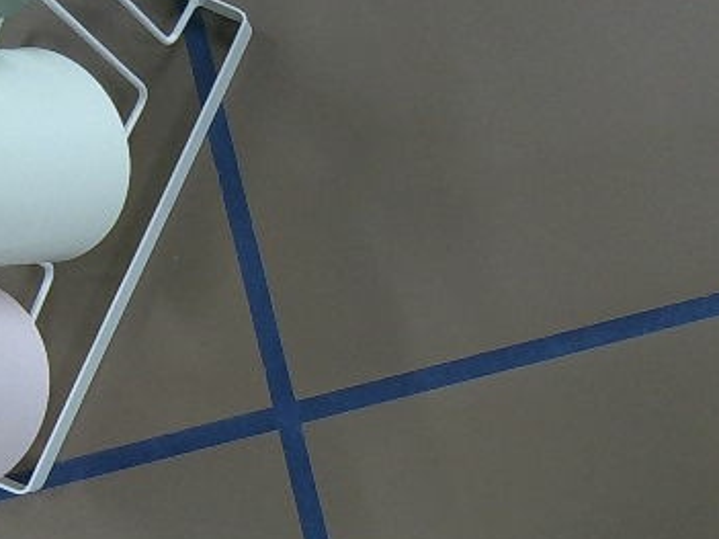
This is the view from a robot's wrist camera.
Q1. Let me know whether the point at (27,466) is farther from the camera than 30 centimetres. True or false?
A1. true

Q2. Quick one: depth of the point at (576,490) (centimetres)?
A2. 39.8 centimetres

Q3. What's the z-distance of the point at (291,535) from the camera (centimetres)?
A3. 40.4 centimetres

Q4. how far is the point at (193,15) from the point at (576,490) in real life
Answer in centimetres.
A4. 27.0 centimetres

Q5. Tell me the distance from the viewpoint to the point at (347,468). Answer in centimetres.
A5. 40.7 centimetres

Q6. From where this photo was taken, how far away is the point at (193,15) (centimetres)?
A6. 44.0 centimetres

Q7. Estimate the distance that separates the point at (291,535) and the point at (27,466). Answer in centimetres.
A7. 11.7 centimetres

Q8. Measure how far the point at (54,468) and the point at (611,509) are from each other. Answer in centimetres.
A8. 24.0 centimetres

